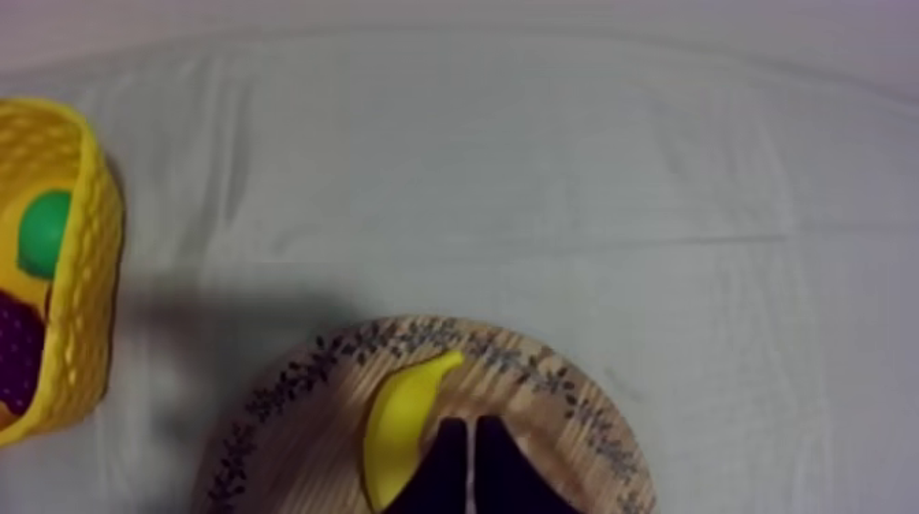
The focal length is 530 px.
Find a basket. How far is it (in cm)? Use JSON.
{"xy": [89, 289], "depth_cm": 28.5}
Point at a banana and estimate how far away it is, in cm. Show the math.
Location: (402, 424)
Edges: (368, 411), (423, 435)
Size in pixels = √((423 - 368)² + (435 - 411)²) = 60 px
Real size ≈ 4.2 cm
Depth = focal length × real size / size in pixels = 530 × 4.2 / 60 = 37.1 cm
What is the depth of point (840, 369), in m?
0.427
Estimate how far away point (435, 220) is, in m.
0.424
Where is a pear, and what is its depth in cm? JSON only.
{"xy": [44, 233], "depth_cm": 30.1}
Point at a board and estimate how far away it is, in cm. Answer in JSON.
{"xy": [294, 444], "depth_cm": 34.9}
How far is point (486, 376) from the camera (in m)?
0.384
